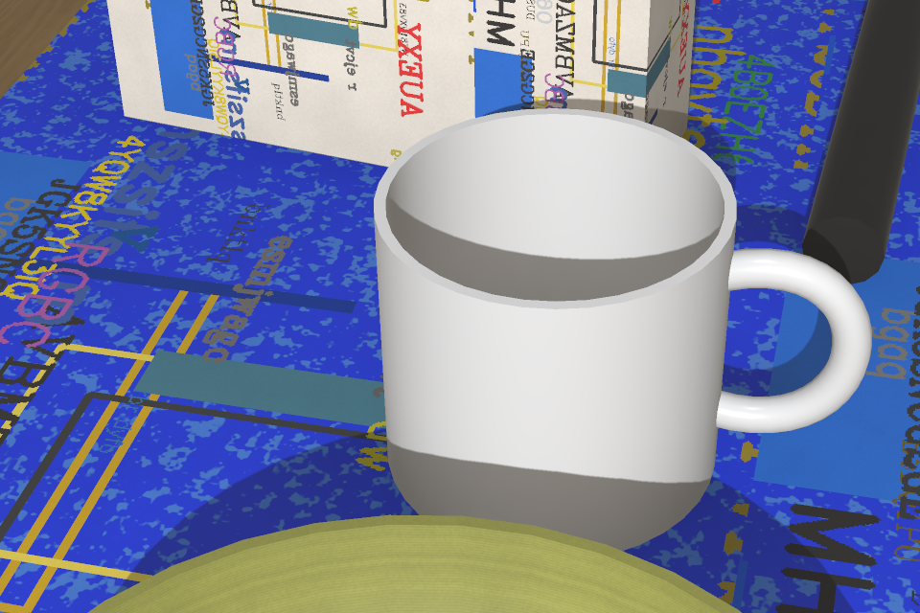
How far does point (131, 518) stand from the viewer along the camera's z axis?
47.6cm

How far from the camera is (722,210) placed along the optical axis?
0.450 meters

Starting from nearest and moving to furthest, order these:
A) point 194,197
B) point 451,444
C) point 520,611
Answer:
point 520,611 → point 451,444 → point 194,197

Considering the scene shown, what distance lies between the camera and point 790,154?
0.614 metres

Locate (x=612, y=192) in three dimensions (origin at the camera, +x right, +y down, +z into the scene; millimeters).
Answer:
(42, -31, 492)

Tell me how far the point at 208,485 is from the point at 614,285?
12.7 centimetres

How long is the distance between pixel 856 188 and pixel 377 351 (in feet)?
0.511

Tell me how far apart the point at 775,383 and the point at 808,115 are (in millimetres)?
153

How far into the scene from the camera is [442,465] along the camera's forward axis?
455mm

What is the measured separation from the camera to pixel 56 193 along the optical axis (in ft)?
1.980

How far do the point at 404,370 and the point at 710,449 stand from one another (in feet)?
0.283

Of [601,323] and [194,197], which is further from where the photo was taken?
[194,197]

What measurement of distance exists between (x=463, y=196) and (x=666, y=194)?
55 millimetres

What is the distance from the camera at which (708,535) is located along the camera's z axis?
1.530 ft

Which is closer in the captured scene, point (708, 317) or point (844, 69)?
point (708, 317)

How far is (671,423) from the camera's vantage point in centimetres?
44.5

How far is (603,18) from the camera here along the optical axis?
548 millimetres

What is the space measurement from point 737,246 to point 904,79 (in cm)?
9.2

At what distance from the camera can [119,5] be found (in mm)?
614

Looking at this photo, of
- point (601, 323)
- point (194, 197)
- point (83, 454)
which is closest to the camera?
point (601, 323)

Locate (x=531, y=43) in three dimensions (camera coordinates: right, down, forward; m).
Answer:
(0.022, -0.083, 0.562)

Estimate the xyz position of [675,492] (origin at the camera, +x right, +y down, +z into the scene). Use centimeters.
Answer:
(5.6, 4.8, 46.2)
